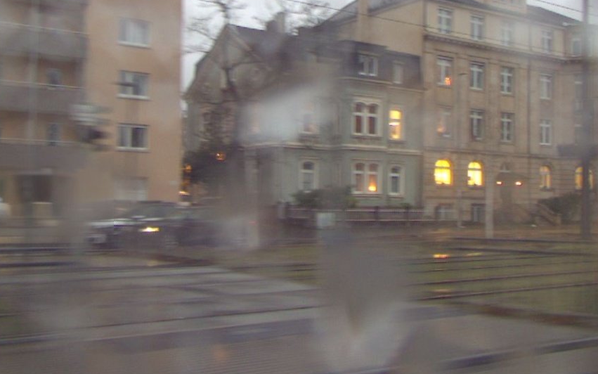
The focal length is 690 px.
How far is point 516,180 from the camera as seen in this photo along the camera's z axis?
190ft

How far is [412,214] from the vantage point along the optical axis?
154ft

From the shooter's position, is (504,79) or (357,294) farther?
(504,79)

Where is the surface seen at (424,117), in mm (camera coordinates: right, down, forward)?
(9293, -4925, 52050)

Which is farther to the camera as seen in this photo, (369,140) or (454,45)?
(454,45)

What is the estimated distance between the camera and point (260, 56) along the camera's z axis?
1479 inches

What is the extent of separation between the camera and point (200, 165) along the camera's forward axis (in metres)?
41.6

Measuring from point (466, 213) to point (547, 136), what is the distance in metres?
12.1

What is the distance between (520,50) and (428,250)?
4396 cm

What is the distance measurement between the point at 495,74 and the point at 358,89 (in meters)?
15.7

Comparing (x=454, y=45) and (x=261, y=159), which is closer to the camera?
(x=261, y=159)

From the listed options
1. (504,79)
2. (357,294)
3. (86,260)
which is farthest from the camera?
(504,79)

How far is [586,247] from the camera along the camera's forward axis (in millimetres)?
2696

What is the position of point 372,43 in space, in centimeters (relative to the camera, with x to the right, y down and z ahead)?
(500, -940, 4734)

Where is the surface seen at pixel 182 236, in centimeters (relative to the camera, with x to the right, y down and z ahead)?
(-279, 114, 1641)

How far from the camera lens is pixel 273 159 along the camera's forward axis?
44322 mm

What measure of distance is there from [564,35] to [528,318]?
58264mm

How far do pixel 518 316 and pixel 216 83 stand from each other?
143ft

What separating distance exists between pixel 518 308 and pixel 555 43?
57376 millimetres

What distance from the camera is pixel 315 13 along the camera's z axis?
769 cm

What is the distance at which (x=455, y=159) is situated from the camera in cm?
5388

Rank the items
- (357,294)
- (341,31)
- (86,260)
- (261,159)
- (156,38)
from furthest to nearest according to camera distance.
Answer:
1. (261,159)
2. (156,38)
3. (86,260)
4. (357,294)
5. (341,31)

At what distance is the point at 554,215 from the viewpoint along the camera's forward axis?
54.8m
